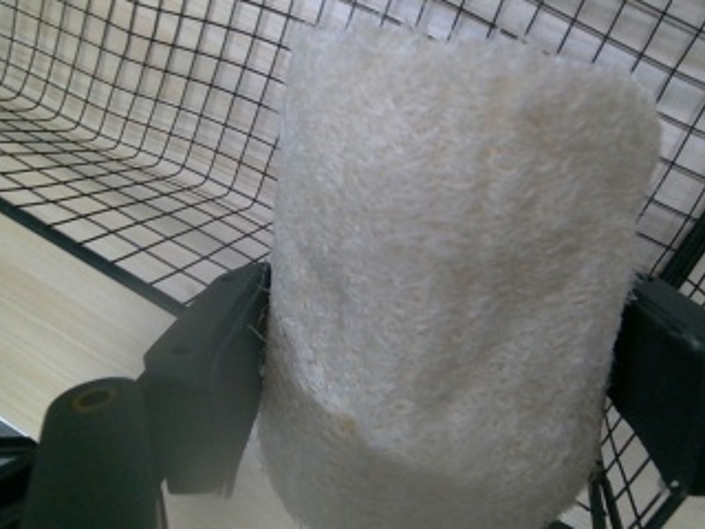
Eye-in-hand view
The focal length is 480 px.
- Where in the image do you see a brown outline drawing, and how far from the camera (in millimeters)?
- I don't see a brown outline drawing.
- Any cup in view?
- No.
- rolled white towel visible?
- Yes.
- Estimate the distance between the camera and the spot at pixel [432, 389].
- Estimated at 67 mm.
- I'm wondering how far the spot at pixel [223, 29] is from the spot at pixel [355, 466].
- Just about 196 mm.
